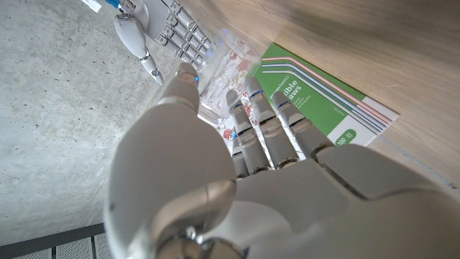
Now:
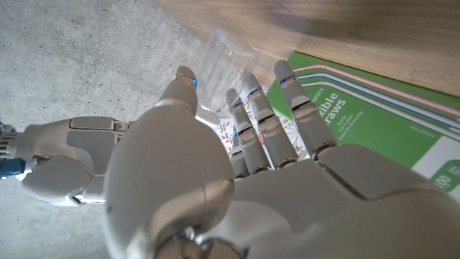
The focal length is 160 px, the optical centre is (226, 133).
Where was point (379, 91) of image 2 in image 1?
[321, 83]
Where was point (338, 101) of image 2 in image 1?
[296, 87]
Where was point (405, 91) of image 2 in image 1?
[335, 84]
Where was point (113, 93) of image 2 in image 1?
[98, 55]
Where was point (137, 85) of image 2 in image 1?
[124, 50]
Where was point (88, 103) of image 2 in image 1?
[71, 62]
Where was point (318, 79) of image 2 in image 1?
[286, 68]
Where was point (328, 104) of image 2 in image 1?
[290, 88]
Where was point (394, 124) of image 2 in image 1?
[326, 106]
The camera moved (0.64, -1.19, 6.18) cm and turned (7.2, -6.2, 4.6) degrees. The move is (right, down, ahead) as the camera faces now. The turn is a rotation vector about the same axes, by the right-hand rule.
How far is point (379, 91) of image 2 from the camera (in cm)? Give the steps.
In image 1: (321, 83)
Lens distortion: small
With the camera's turn undone = (321, 83) rotated by (-7.2, 6.2, -4.6) degrees = (338, 93)
Disparity in x = 338 - 379 = -41 px
Pixels from centre = 338 - 226 = 112 px
Depth = (focal length × move right - pixels from centre × move ahead) / disparity = (160 × 0.64 - 112 × 6.18) / (-41) = (102.4 - 692.16) / (-41) = -589.76 / (-41) = 14.4 cm
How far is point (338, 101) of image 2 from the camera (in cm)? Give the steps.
In image 1: (296, 87)
Lens distortion: small
With the camera's turn undone = (296, 87) rotated by (-7.2, 6.2, -4.6) degrees = (312, 100)
Disparity in x = 312 - 338 = -26 px
Pixels from centre = 312 - 226 = 86 px
Depth = (focal length × move right - pixels from centre × move ahead) / disparity = (160 × 0.64 - 86 × 6.18) / (-26) = (102.4 - 531.48) / (-26) = -429.08 / (-26) = 16.5 cm
